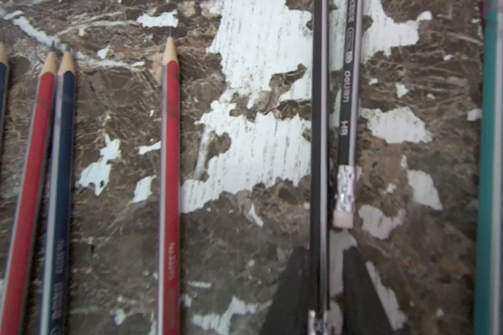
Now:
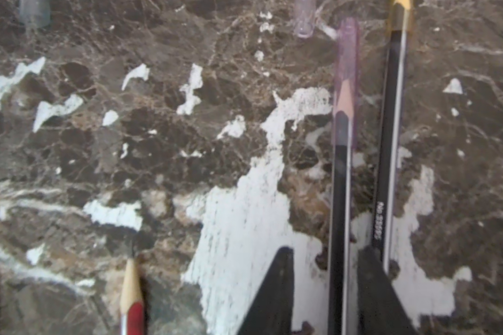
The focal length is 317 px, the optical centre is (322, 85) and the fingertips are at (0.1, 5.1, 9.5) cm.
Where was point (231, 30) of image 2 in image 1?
out of view
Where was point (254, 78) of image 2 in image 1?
out of view
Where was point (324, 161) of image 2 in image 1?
out of view
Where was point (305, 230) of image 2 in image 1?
[298, 7]
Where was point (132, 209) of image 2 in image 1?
[171, 15]
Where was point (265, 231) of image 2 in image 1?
[268, 13]
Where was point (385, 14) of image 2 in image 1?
out of view
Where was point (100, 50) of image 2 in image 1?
out of view
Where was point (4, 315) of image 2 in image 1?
[82, 91]
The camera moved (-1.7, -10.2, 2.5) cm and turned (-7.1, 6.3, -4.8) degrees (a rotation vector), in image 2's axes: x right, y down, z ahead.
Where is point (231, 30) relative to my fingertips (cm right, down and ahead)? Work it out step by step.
Match in image 1: out of view, so can't triangulate
Depth ~ 13.4 cm
Right of the camera = (x - centre x) * depth / focal length = (231 - 322) * 13.4 / 317 = -3.8 cm
Down from the camera = (y - centre y) * depth / focal length = (30 - 85) * 13.4 / 317 = -2.3 cm
Offset = (right, down, depth) - fingertips = (-3.8, -2.3, 13.4) - (0.1, 5.1, 9.5) = (-3.9, -7.4, 3.9) cm
Between the fingers? no
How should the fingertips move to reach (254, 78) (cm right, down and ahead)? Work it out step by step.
Match in image 1: out of view, so can't triangulate
Depth ~ 12.9 cm
Right of the camera = (x - centre x) * depth / focal length = (254 - 322) * 12.9 / 317 = -2.8 cm
Down from the camera = (y - centre y) * depth / focal length = (78 - 85) * 12.9 / 317 = -0.3 cm
Offset = (right, down, depth) - fingertips = (-2.8, -0.3, 12.9) - (0.1, 5.1, 9.5) = (-2.9, -5.4, 3.4) cm
Between the fingers? no
